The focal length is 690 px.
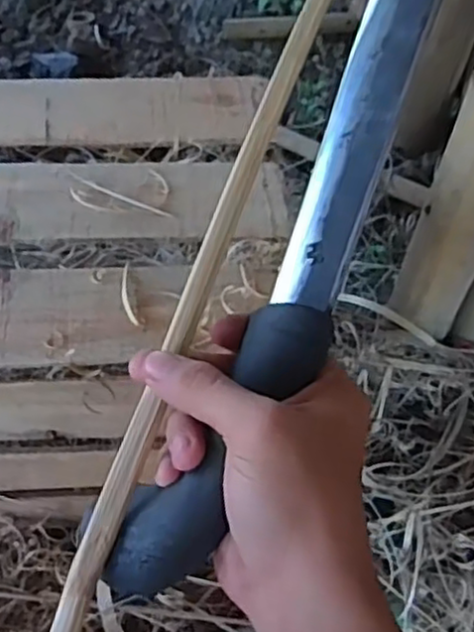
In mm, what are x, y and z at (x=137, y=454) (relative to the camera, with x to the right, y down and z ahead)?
(-41, 57, 278)

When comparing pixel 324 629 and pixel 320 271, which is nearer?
pixel 324 629

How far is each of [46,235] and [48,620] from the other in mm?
390

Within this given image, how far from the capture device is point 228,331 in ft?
0.995

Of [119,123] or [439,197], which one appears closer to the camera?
[119,123]

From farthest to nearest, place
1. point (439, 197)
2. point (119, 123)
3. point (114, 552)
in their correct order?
point (439, 197) → point (119, 123) → point (114, 552)

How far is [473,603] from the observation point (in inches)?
26.35

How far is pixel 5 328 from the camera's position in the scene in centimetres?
52.4

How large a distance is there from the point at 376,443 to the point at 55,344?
0.407 metres

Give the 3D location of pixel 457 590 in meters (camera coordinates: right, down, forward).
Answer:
(0.213, 0.267, 0.674)

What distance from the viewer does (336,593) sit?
24.3cm

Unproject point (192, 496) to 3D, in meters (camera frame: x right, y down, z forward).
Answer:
(-0.018, 0.072, 0.270)

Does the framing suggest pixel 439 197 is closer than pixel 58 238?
No

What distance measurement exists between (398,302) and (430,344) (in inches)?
2.74

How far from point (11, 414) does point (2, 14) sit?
1102 mm

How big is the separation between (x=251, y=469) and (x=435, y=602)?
1.746 feet

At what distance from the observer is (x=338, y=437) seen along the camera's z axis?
268 millimetres

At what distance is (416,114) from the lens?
120.9 cm

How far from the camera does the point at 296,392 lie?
0.283 meters

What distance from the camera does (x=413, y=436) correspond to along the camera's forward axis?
0.818 m

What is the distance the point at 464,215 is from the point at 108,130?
1.260ft

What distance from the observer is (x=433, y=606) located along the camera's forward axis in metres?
0.687

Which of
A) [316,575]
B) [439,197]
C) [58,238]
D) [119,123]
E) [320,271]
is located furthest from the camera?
[439,197]
